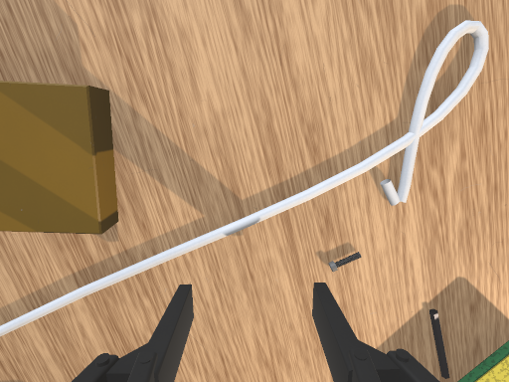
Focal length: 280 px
(1) What is the lateral distance, with direction, from the gripper tips to the point at column 375, row 47?
Solution: Right 2.6 inches.
(2) Distance of the driver bit at pixel column 439, row 343 from the lens?
Solution: Roughly 7.4 inches.
(3) How far is the bolt at pixel column 344, row 261 in front of your fingers, counting only the gripper's forward direction?
Solution: Roughly 0.9 inches.
(4) gripper has to go left to reach the bolt at pixel column 344, row 261?
Solution: No.
(5) left/right + up/down from the gripper axis to the driver bit at pixel column 439, row 343
Solution: Right 5.0 inches, down 2.0 inches.
(6) Does the point at column 154, row 149 lie left or right of the jaws?
Solution: Left.
(7) Work out how far left or right the point at column 36, row 364 is from the claw.
Solution: Left 5.8 inches.
